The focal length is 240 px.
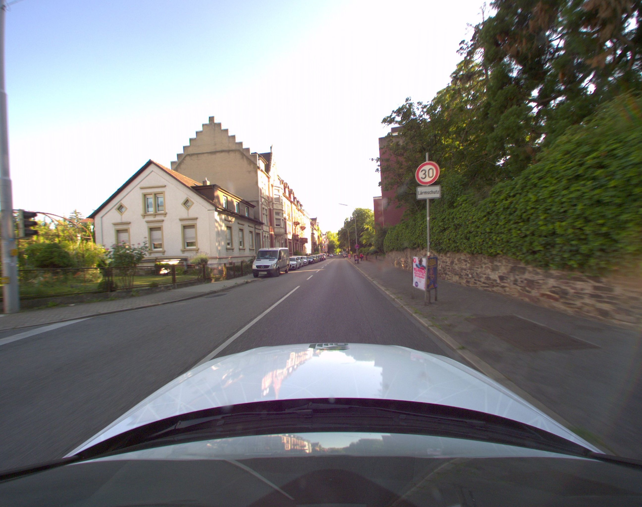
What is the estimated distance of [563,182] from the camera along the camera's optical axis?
14.2 ft

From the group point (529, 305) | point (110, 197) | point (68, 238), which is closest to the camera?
point (529, 305)

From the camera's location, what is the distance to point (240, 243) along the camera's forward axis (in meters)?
26.2

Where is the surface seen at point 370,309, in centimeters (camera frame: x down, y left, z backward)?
(156, -123, -664)

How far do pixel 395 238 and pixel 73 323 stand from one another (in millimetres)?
16703

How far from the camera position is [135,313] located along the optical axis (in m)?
7.54

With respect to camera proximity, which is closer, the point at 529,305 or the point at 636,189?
the point at 636,189

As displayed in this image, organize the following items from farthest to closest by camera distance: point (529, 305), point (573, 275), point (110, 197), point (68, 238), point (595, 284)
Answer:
point (110, 197) > point (68, 238) > point (529, 305) > point (573, 275) > point (595, 284)

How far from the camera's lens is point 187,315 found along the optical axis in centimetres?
674

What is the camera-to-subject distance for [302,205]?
68.2 metres

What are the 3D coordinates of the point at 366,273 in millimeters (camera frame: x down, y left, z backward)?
(1513, -2900, -16880)

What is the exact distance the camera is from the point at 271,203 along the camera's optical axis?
36511 millimetres

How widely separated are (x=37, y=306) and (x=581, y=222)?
14193 millimetres

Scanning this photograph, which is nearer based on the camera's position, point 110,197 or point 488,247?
point 488,247

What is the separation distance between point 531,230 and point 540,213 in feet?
1.76

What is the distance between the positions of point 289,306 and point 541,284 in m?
6.22

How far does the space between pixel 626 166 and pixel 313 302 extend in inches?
269

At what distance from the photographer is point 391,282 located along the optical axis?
443 inches

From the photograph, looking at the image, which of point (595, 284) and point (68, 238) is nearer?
point (595, 284)

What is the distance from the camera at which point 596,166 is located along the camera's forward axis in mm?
3864

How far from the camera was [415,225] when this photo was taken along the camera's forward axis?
1342cm

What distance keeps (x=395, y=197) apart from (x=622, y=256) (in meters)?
9.81

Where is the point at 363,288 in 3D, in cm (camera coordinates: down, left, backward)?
(156, -166, -1041)
